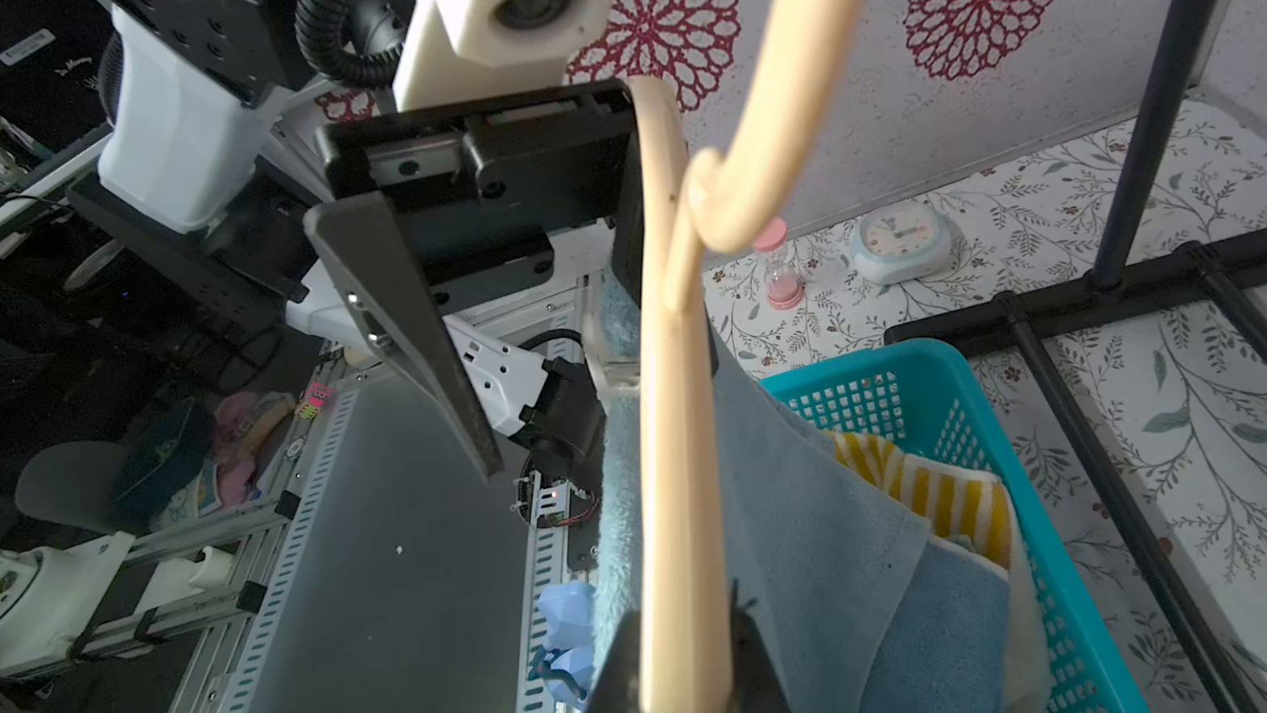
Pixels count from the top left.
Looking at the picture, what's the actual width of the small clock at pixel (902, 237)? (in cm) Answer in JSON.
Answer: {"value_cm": 10.8}
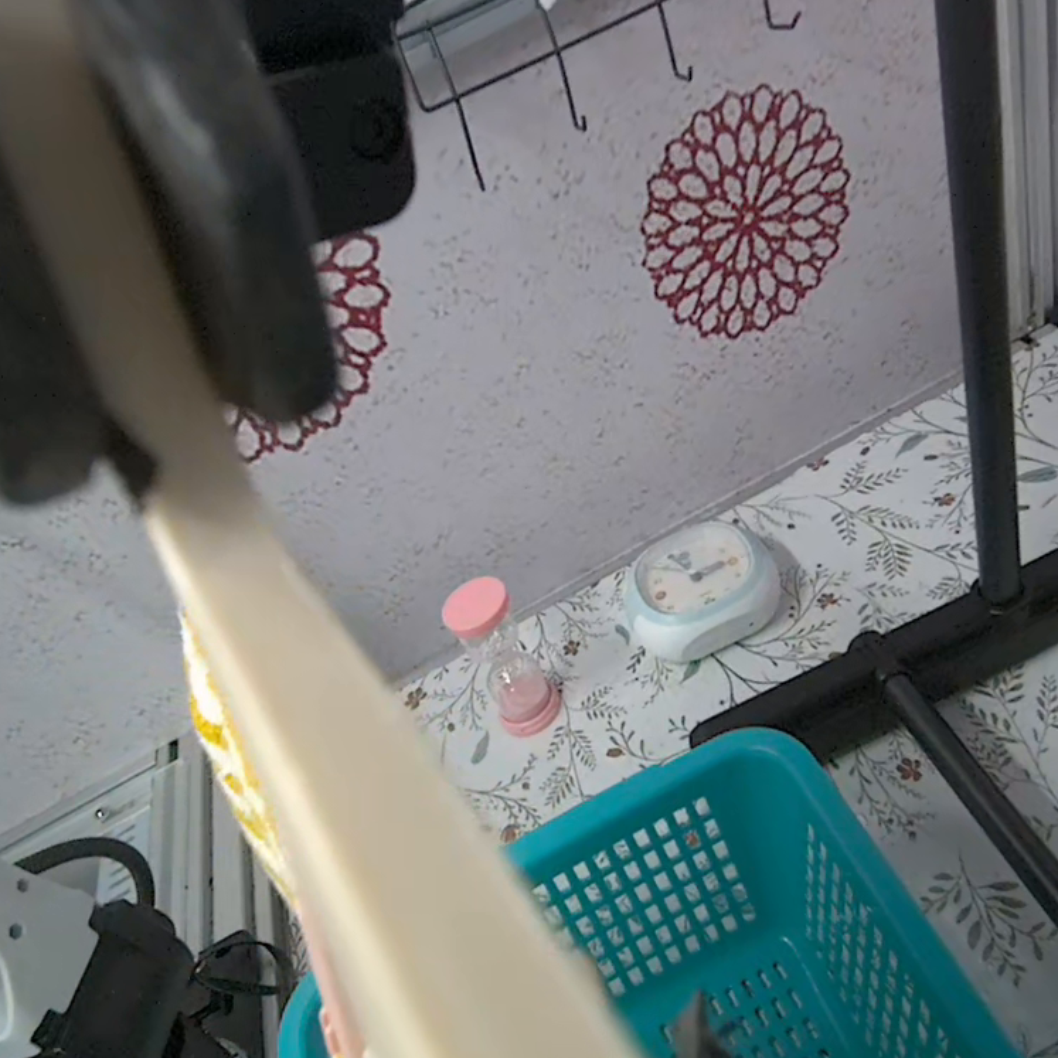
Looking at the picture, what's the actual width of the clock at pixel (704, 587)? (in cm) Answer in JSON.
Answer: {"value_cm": 10.8}
